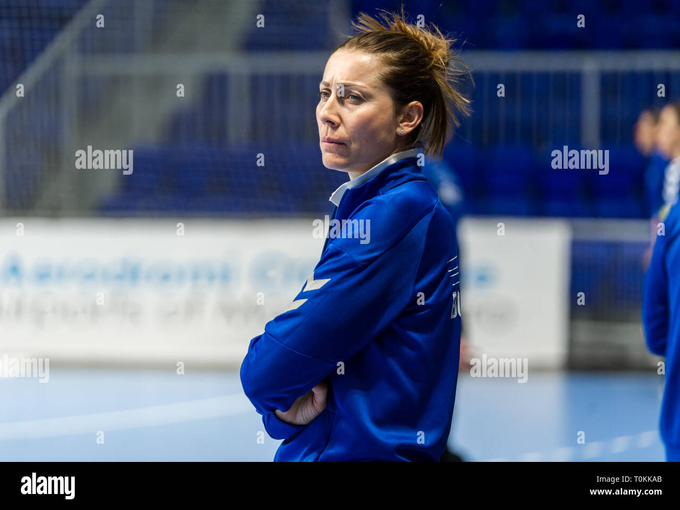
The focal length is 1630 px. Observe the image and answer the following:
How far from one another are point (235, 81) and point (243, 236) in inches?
126

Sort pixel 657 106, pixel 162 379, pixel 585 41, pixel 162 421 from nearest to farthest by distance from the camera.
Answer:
pixel 162 421 < pixel 162 379 < pixel 657 106 < pixel 585 41

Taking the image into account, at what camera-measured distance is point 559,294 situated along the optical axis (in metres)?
14.8

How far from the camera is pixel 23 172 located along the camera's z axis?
1619 cm

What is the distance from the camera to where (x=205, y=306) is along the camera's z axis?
14.5 meters

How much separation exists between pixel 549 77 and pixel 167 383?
592 centimetres

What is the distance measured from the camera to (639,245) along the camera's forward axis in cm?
1544

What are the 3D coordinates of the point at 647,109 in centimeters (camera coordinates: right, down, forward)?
(311, -147, 1647)

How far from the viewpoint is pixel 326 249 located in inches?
123

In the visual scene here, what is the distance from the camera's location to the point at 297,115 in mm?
17547

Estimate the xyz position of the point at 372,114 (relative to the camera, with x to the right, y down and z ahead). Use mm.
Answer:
(63, -275, 3174)

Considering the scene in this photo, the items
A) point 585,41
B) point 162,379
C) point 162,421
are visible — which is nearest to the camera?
point 162,421

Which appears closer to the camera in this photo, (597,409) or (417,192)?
(417,192)

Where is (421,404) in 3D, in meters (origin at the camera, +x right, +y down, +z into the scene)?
(0.15, 0.28, 3.08)

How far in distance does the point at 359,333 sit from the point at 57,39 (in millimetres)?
14677

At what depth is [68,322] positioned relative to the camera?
14.5m

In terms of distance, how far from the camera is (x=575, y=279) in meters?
15.5

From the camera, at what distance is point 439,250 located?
10.1 feet

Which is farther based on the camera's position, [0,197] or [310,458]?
[0,197]

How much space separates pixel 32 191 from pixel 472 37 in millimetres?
7162

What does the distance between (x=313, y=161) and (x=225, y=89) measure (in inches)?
49.2

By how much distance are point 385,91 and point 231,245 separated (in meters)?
11.7

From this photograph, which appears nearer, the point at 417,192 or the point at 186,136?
the point at 417,192
